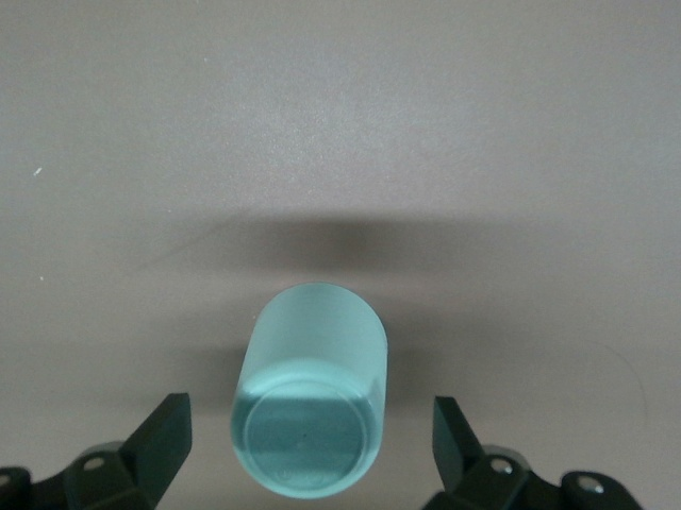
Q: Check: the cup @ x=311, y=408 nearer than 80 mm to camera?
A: no
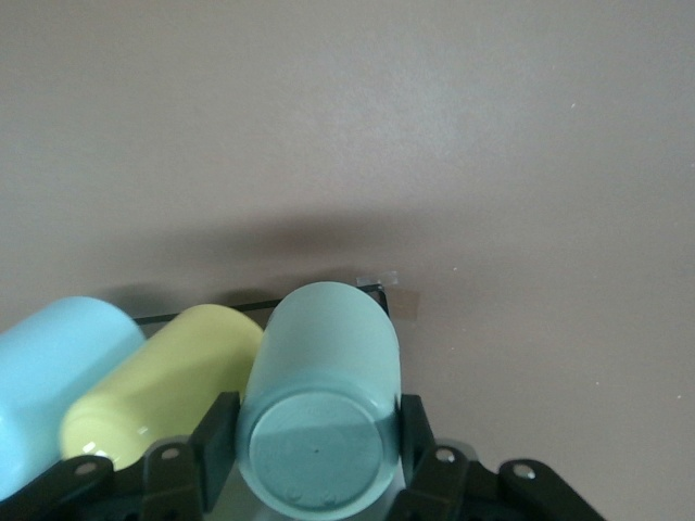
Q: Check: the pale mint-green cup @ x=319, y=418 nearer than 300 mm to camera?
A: yes
